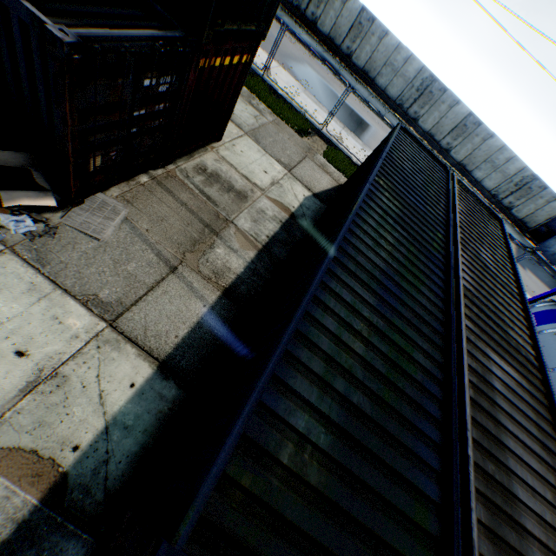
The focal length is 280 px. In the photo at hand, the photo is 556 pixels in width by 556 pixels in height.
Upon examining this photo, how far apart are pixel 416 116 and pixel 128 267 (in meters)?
25.8

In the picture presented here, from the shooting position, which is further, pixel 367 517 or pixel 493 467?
pixel 493 467

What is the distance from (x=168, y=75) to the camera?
5250 millimetres

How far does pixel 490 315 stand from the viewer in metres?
5.80

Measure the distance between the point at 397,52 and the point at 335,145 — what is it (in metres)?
13.9

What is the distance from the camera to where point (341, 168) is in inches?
498

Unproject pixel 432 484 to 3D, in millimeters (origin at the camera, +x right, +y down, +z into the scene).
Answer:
(1643, 2199, 2963)

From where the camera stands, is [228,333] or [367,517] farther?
[228,333]

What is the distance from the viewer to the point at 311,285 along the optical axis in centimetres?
340

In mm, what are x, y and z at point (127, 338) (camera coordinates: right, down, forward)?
(-2633, 1055, 4855)

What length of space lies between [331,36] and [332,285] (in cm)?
2654

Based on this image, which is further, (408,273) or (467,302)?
(467,302)

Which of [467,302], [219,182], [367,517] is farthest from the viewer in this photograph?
[219,182]

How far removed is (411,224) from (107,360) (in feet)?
21.2

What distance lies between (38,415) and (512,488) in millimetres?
6356

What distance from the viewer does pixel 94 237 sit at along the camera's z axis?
5445 millimetres

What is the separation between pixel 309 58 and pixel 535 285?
885 inches

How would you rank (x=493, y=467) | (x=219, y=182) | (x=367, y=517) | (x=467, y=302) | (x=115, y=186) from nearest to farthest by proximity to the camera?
(x=367, y=517) < (x=493, y=467) < (x=467, y=302) < (x=115, y=186) < (x=219, y=182)

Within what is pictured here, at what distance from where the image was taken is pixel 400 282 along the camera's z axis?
467 centimetres

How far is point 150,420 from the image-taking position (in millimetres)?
4434

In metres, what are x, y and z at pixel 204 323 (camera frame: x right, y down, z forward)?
(-1.50, 0.94, 5.70)

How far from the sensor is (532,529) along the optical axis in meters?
3.36

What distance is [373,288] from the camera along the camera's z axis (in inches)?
166
